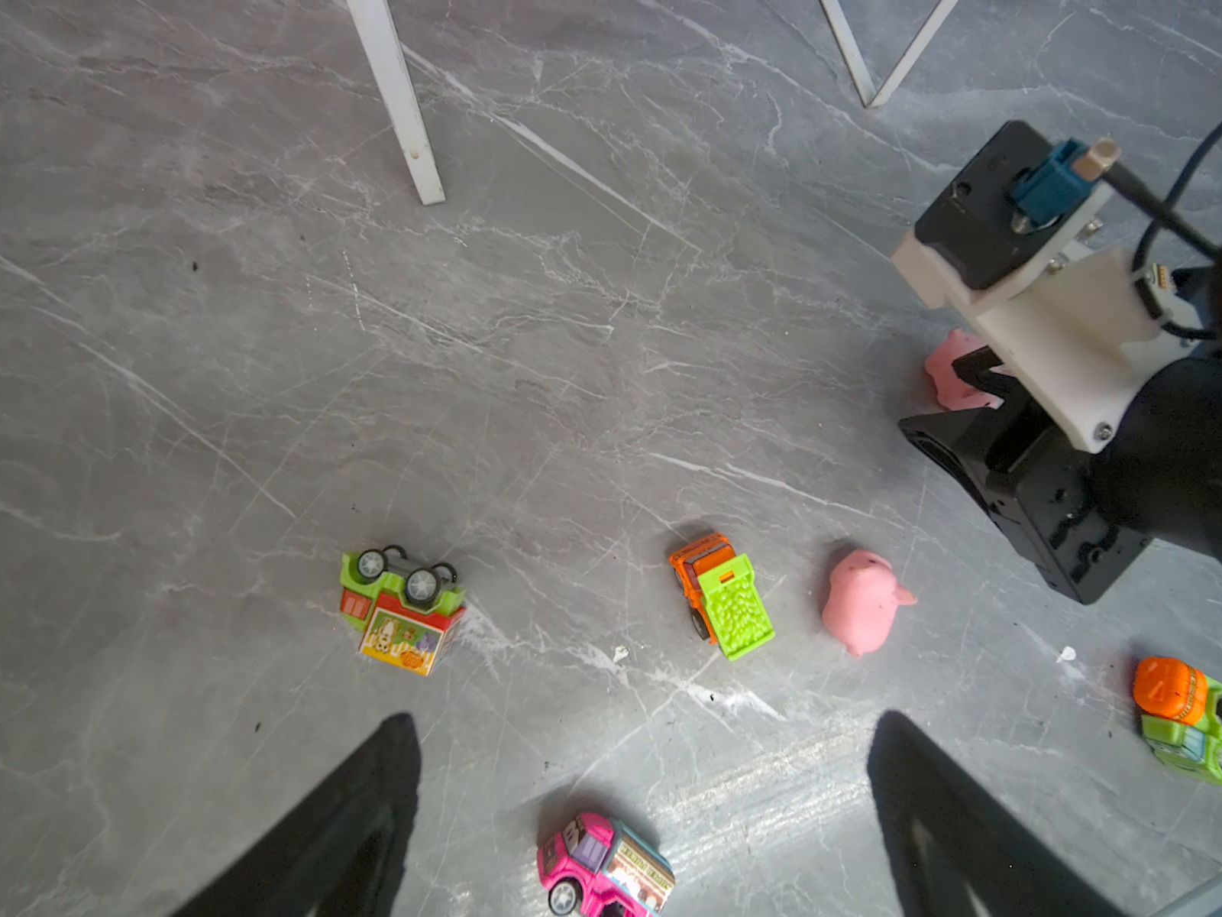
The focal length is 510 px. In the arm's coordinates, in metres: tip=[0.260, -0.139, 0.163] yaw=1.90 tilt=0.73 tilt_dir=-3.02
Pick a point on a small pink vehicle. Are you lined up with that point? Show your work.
Small pink vehicle: pixel (603, 873)
Spot straight below the gripper: (586, 648)
Gap right in the image: about 0.007 m
Gap up in the image: about -0.075 m
Image right, in the arm's axes = (cos(yaw), sin(yaw)) = (cos(1.90), sin(1.90)) = (-0.323, 0.946)
Image up, in the arm's axes = (-sin(yaw), cos(yaw)) = (-0.946, -0.323)
Move = gap right * image right + gap up * image up = 0.007 * (-0.323, 0.946) + (-0.075) * (-0.946, -0.323) = (0.069, 0.031) m
Target = tip + move = (0.260, -0.139) + (0.069, 0.031) = (0.329, -0.108) m
Length of the move = sqrt(0.069^2 + 0.031^2) = 0.076 m
Lined up (within 0.02 m)? 0.076 >= 0.02, so no
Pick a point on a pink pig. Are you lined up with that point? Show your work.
Pink pig: pixel (863, 603)
Spot straight below the gripper: (586, 648)
Gap right in the image: about 0.128 m
Gap up in the image: about 0.018 m
Image right, in the arm's axes = (cos(yaw), sin(yaw)) = (cos(1.90), sin(1.90)) = (-0.323, 0.946)
Image up, in the arm's axes = (-sin(yaw), cos(yaw)) = (-0.946, -0.323)
Move = gap right * image right + gap up * image up = 0.128 * (-0.323, 0.946) + 0.018 * (-0.946, -0.323) = (-0.058, 0.115) m
Target = tip + move = (0.260, -0.139) + (-0.058, 0.115) = (0.202, -0.024) m
Length of the move = sqrt((-0.058)^2 + 0.115^2) = 0.129 m
Lined up (within 0.02 m)? 0.129 >= 0.02, so no
